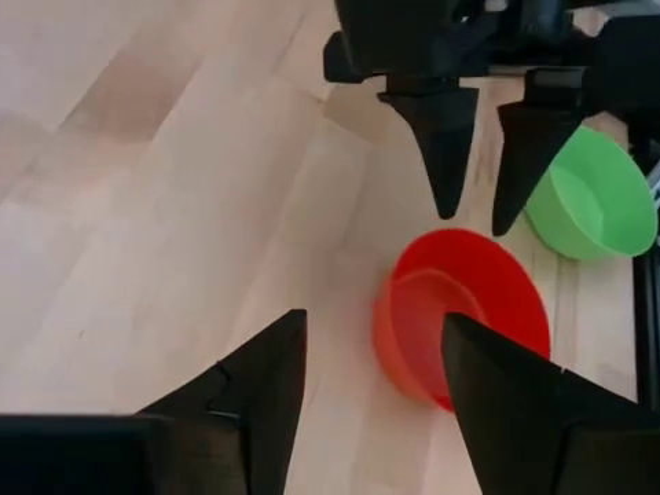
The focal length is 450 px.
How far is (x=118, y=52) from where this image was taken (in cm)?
29.4

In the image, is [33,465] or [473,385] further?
[473,385]

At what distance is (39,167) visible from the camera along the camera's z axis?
0.819 feet

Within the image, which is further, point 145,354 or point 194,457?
point 145,354

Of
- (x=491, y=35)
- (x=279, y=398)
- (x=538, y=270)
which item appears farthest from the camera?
(x=538, y=270)

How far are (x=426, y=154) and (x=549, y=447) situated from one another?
19.7 cm

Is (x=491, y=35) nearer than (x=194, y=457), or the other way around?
(x=194, y=457)

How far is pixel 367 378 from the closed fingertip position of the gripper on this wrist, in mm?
180

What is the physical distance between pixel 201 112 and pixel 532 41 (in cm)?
20.9

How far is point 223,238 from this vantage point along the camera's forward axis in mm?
275

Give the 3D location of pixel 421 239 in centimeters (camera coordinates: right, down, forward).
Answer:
(5.7, -0.5, 28.0)

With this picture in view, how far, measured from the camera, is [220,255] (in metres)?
0.271

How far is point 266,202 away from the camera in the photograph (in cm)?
29.5

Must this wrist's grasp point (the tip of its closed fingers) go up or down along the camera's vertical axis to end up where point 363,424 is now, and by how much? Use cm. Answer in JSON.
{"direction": "down", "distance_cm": 8.6}

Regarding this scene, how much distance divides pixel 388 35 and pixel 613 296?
349 millimetres

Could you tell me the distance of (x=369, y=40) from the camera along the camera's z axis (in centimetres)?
16.8

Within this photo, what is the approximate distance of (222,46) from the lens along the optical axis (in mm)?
328

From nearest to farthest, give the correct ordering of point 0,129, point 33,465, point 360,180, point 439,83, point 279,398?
point 33,465 → point 279,398 → point 439,83 → point 0,129 → point 360,180

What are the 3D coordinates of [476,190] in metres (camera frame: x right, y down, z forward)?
(0.123, -0.048, 0.374)

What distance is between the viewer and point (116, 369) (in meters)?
0.228

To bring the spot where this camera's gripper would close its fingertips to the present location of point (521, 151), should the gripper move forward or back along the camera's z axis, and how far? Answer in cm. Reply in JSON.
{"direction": "forward", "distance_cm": 9.7}

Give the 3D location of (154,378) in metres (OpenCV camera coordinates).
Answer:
(-0.093, 0.069, 0.234)

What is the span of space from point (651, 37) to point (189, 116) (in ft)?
0.824

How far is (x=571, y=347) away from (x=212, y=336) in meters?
0.279

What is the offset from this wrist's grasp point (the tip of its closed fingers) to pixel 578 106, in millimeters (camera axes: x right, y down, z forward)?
(93, -79, 76)

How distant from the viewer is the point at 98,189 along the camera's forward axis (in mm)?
258
